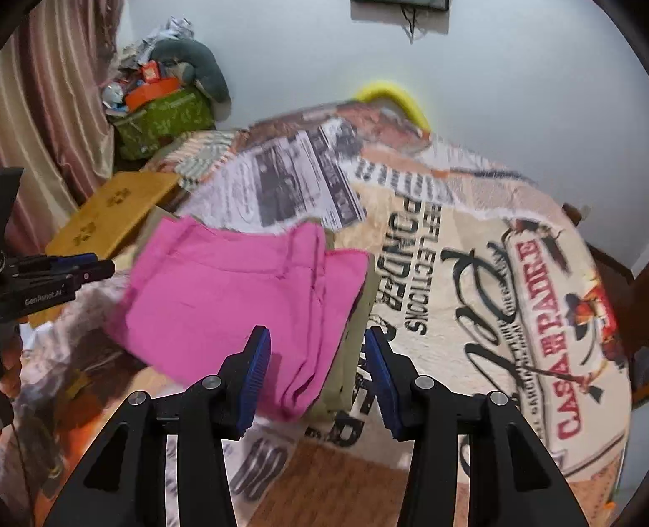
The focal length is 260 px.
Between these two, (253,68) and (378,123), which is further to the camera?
(253,68)

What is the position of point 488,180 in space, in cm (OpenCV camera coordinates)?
(27.3, -13.9, 35.0)

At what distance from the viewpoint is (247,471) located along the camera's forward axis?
138mm

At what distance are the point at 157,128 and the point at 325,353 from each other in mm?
1358

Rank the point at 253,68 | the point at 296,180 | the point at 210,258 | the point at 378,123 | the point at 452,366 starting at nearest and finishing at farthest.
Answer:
the point at 452,366 → the point at 210,258 → the point at 296,180 → the point at 378,123 → the point at 253,68

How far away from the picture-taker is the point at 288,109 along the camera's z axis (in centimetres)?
117.5

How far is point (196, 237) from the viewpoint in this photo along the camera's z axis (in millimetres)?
262

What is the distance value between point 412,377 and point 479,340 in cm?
18.1

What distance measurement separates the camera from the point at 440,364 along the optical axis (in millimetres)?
191

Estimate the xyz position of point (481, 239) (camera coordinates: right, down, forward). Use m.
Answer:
(0.207, -0.032, 0.292)

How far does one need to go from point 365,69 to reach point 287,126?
2.649 ft

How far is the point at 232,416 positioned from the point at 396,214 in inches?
12.37

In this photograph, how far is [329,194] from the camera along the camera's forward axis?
36.1 cm

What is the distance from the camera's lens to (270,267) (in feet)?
0.694

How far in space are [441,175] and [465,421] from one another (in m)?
0.388

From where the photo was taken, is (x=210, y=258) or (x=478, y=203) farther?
(x=478, y=203)

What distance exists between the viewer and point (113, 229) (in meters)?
0.414

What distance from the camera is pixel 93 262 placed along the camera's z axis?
160 millimetres

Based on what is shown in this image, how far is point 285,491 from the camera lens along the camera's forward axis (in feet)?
0.420

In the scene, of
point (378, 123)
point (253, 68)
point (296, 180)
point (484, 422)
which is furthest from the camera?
point (253, 68)

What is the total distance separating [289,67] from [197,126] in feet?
2.009

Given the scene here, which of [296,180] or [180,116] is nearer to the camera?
[296,180]

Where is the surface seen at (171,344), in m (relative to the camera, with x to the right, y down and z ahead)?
(-0.117, 0.062, 0.166)
